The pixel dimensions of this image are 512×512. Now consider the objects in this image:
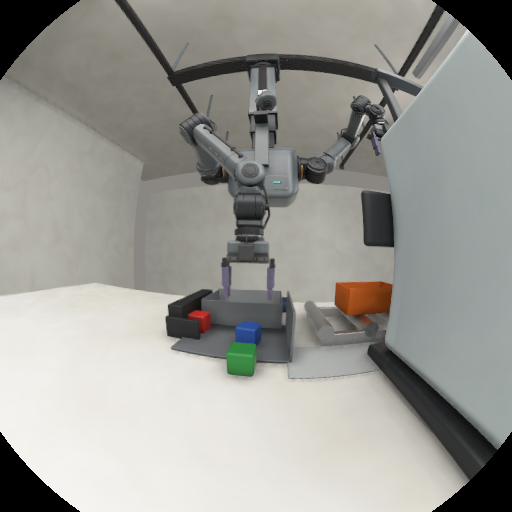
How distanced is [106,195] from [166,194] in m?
1.689

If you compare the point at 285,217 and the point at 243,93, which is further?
the point at 285,217

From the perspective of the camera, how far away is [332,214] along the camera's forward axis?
145.64 inches

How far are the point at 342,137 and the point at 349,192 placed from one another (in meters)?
3.388

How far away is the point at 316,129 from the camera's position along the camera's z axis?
2557 millimetres

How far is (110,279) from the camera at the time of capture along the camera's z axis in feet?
9.242

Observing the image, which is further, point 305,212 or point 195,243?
point 195,243

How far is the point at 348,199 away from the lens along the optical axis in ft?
11.985

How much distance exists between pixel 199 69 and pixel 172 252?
3827 mm

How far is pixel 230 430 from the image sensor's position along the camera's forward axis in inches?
6.55

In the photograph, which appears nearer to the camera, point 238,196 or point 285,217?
point 238,196

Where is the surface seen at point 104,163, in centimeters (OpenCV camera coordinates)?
(-280.8, -171.4, 235.7)

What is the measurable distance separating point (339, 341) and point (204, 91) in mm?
2872

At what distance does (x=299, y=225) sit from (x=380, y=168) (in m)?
2.598

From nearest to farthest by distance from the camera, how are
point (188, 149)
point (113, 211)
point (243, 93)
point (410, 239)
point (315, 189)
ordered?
point (410, 239) → point (243, 93) → point (113, 211) → point (188, 149) → point (315, 189)

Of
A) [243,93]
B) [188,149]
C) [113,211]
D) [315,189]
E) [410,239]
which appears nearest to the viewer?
[410,239]

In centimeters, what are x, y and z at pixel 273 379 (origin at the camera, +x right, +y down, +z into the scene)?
(3.2, 22.7, 29.2)

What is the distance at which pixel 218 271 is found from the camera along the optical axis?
13.034ft

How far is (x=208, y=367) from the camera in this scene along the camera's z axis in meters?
0.323

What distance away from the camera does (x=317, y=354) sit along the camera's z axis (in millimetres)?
370

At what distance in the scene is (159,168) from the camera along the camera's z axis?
3943mm

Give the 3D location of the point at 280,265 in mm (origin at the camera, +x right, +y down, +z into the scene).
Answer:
(505, 196, 3827)

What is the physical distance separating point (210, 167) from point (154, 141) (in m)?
3.256
